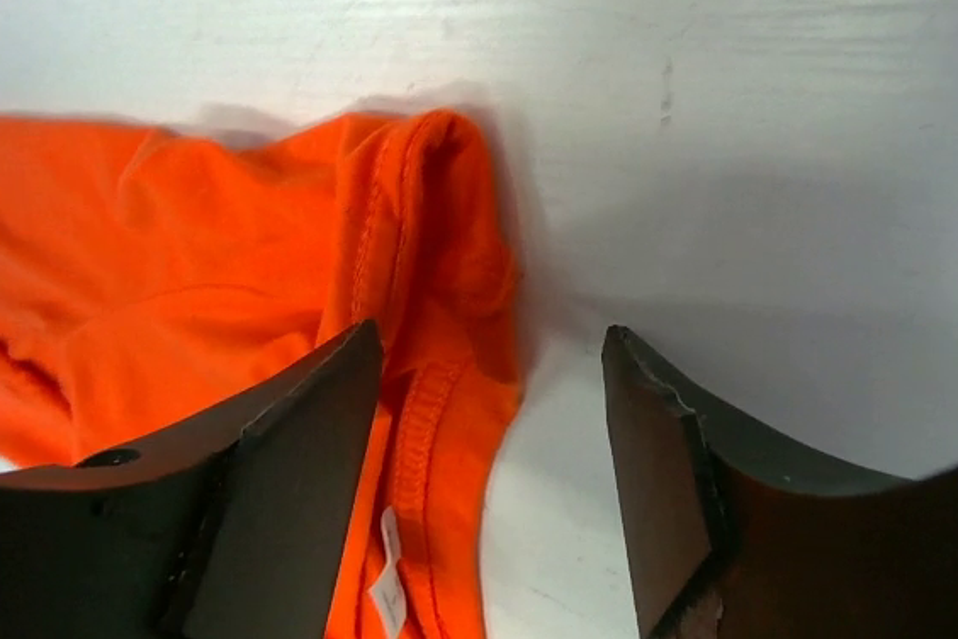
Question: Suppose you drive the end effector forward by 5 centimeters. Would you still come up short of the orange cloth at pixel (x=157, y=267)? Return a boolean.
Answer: True

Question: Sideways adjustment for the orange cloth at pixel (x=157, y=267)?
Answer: Left 124 millimeters

